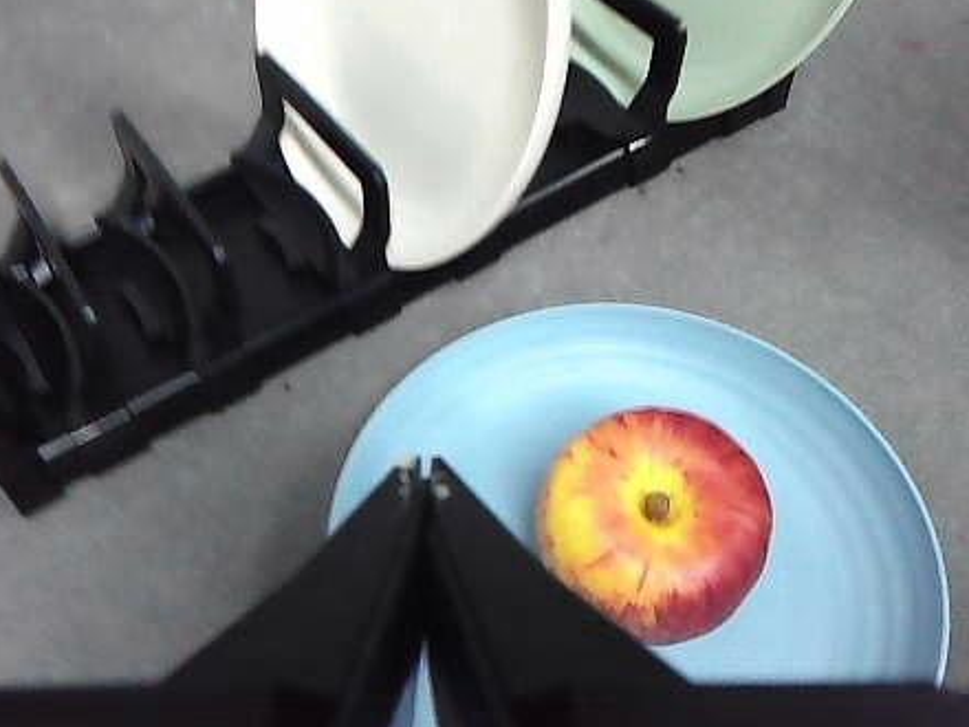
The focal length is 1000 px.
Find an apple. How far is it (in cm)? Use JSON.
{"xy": [652, 503], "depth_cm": 29.9}
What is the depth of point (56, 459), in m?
0.38
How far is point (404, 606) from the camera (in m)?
0.11
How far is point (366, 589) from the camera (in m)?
0.10
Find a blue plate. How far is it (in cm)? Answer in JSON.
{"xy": [848, 602], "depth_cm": 33.2}
